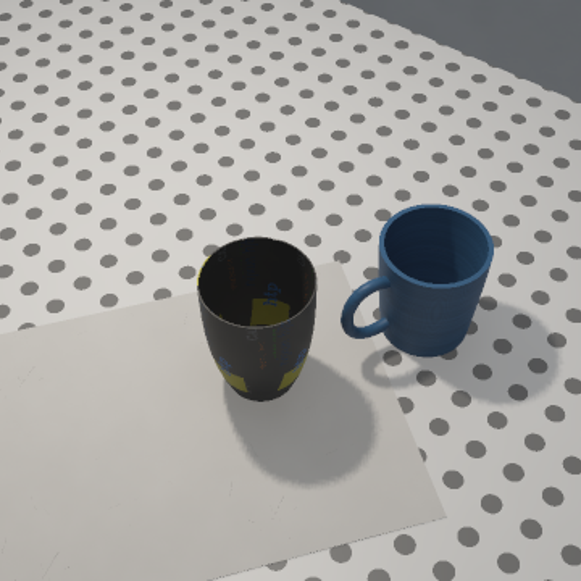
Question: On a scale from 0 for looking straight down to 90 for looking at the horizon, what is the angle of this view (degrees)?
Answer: 40

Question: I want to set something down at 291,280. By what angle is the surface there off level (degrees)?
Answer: 87

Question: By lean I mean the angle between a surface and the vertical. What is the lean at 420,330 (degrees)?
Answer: 5

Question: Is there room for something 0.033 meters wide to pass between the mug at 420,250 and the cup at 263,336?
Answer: no

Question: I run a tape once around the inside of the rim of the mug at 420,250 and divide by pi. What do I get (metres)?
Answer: 0.081

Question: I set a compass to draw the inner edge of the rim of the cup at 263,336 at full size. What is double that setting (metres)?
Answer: 0.085

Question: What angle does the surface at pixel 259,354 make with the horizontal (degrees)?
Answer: 88

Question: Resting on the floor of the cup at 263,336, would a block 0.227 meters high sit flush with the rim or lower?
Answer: no

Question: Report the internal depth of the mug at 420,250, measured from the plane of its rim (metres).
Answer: 0.094

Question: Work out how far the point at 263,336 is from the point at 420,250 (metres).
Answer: 0.193

